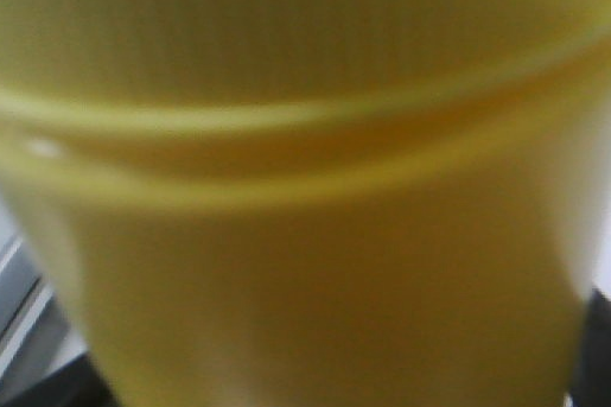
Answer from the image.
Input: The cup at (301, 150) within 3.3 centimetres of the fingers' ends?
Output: no
